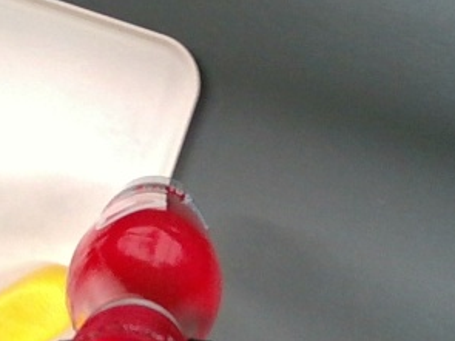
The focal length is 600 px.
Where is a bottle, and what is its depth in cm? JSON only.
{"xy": [145, 276], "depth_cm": 17.0}
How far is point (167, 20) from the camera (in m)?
0.423
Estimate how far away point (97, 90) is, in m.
0.428
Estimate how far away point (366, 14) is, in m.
0.418
